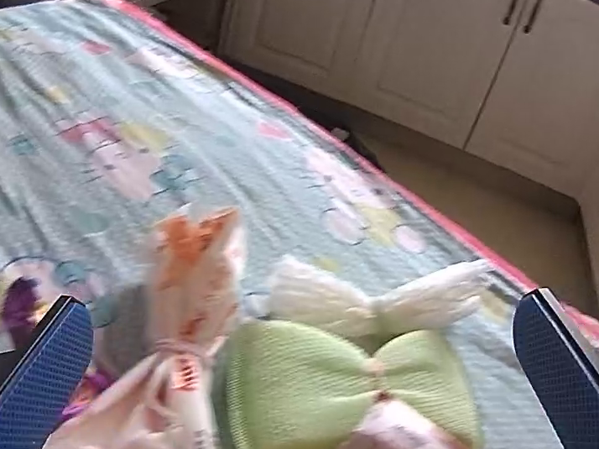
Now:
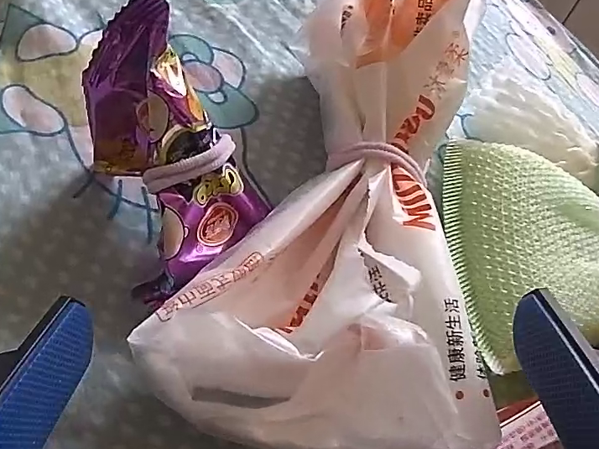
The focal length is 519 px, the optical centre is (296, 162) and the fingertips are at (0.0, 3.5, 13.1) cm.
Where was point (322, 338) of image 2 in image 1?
out of view
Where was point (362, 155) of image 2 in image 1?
[159, 348]
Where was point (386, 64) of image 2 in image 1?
[177, 286]
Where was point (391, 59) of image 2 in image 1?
[181, 282]
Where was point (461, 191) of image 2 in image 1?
[243, 358]
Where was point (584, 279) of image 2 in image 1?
[326, 409]
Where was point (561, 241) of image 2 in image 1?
[311, 385]
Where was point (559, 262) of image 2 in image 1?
[307, 399]
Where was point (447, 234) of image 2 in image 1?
[226, 387]
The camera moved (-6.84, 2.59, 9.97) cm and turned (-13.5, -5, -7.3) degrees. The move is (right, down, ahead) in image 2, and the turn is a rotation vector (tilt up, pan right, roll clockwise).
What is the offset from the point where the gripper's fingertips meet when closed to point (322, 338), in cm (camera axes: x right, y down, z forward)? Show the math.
Same point in image 1: out of view, so can't triangulate
Estimated depth ≈ 9.9 cm
Right of the camera = (x - centre x) × depth / focal length = (322 - 296) × 9.9 / 519 = 0.5 cm
Down from the camera = (y - centre y) × depth / focal length = (338 - 162) × 9.9 / 519 = 3.4 cm
Offset = (right, down, depth) - fingertips = (0.5, 3.4, 9.9) - (0.0, 3.5, 13.1) = (0.5, -0.1, -3.2) cm
If I closed now, would that point be between the fingertips? maybe
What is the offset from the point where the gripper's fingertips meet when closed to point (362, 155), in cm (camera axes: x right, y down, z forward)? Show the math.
Same point in image 1: (159, 348)
Lens distortion: too large to triangulate
Estimated depth ≈ 14.2 cm
Right of the camera = (x - centre x) × depth / focal length = (362 - 296) × 14.2 / 519 = 1.8 cm
Down from the camera = (y - centre y) × depth / focal length = (155 - 162) × 14.2 / 519 = -0.2 cm
Offset = (right, down, depth) - fingertips = (1.8, -0.2, 14.2) - (0.0, 3.5, 13.1) = (1.8, -3.7, 1.1) cm
If I closed now, would that point be between the fingertips? no
